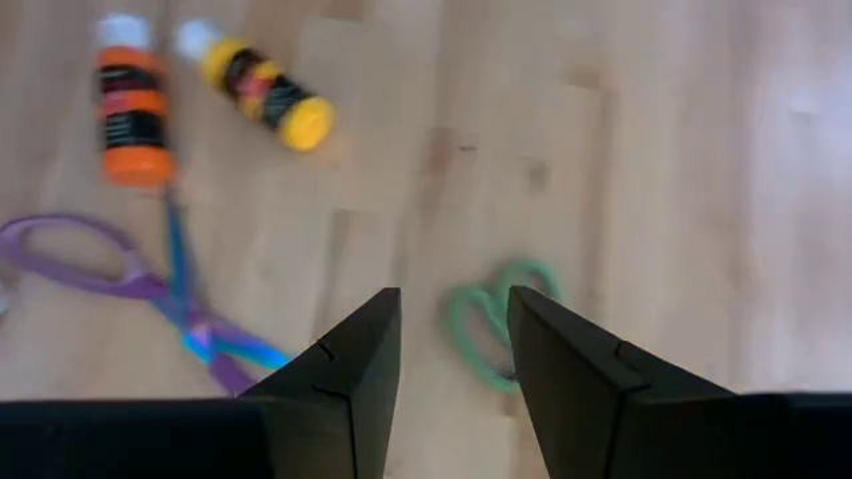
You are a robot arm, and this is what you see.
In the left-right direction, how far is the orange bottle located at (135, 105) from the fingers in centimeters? 18 cm left
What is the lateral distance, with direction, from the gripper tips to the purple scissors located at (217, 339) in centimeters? 13 cm left
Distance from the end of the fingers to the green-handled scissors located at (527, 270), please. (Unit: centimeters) 18 cm
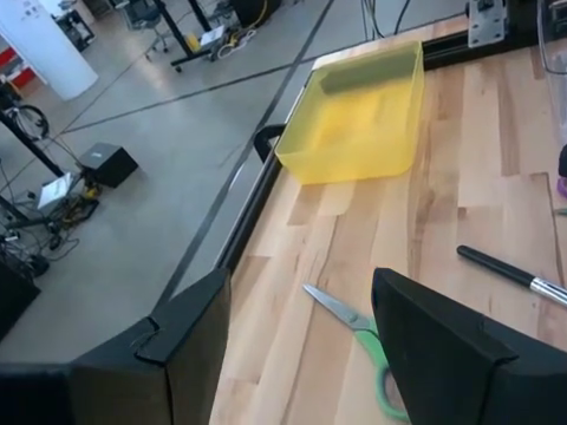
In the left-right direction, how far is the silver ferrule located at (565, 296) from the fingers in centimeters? 23 cm right
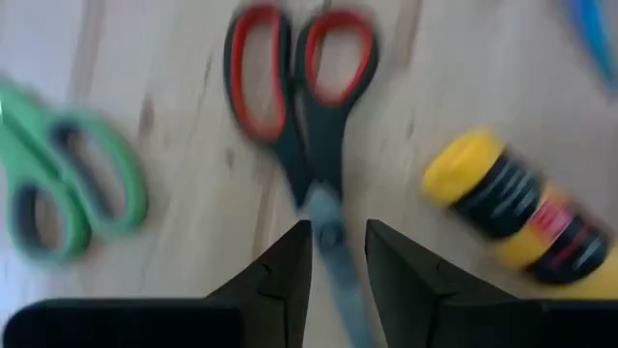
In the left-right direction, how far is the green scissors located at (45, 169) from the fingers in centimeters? 14 cm left
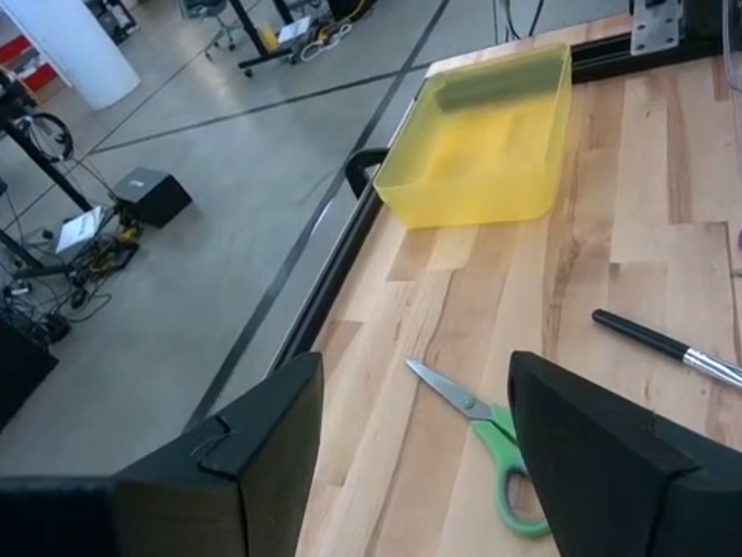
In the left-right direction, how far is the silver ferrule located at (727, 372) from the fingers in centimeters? 22 cm right
